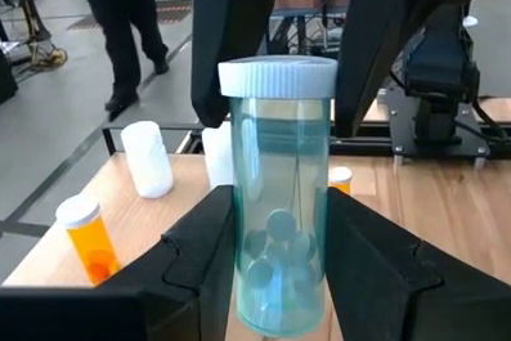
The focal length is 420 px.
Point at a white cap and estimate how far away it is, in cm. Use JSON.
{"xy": [264, 77], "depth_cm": 8.5}
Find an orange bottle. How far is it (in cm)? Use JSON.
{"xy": [79, 216], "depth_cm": 25.9}
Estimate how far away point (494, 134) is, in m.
0.59
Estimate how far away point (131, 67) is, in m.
2.64
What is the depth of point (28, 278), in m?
0.30
